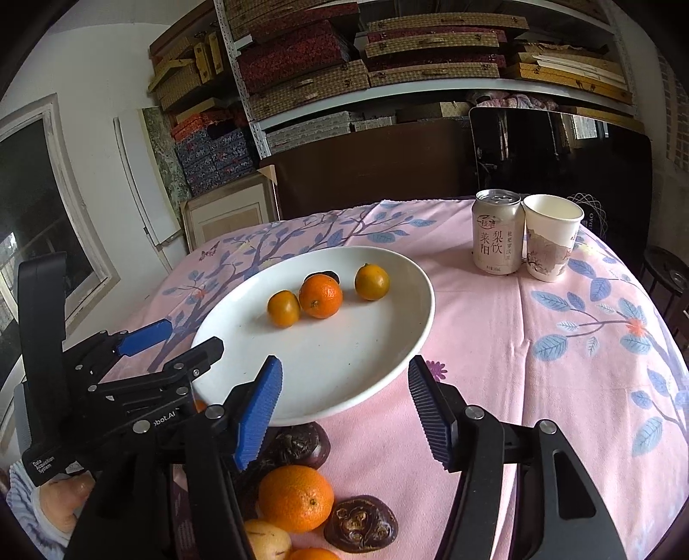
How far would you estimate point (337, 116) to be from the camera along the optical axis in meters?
0.948

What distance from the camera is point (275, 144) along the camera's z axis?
1.068 metres

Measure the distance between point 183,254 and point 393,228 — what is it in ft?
4.670

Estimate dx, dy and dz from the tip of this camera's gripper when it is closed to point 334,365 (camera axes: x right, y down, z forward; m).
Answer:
(-0.012, 0.026, 0.098)

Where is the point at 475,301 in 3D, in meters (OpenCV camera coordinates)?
(0.135, 0.008, 0.254)

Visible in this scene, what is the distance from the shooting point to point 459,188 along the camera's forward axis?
931mm

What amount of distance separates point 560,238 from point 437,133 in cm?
86.1

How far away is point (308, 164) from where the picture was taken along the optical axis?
104.8 centimetres

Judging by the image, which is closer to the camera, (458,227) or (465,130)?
(458,227)

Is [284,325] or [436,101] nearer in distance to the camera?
[284,325]

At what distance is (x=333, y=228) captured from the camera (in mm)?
466

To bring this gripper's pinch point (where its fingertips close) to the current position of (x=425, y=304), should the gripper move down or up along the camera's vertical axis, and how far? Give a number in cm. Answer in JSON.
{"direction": "up", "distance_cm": 2.7}

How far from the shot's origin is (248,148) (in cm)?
113.3

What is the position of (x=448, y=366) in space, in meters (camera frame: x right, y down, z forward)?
(0.085, 0.061, 0.205)

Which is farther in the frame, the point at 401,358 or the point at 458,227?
the point at 458,227

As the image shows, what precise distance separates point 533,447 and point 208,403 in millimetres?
211

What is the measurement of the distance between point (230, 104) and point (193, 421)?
1895 mm

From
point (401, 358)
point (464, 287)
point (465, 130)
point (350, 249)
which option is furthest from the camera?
point (465, 130)

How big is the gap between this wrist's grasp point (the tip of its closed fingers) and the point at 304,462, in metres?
0.085

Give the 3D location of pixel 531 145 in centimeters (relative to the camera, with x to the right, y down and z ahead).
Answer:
(67.3, -53.9, 67.6)

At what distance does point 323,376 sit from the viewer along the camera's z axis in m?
0.219

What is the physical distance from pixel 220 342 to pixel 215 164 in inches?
56.04

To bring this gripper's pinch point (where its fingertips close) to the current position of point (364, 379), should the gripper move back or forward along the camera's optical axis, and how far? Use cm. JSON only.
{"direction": "forward", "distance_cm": 7.2}

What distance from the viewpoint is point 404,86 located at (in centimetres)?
77.9

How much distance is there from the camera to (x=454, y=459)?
64 millimetres

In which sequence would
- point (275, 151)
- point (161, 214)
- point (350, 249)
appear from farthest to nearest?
point (161, 214) > point (275, 151) > point (350, 249)

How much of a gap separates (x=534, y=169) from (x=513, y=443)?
1.056 m
